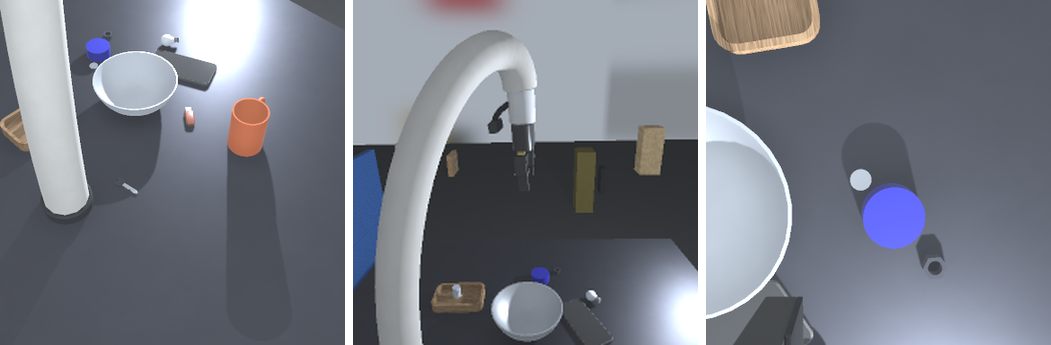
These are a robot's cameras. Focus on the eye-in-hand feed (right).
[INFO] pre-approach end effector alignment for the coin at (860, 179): 23 mm to the left / 13 mm up
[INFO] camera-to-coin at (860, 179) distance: 453 mm
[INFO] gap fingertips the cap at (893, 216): 291 mm
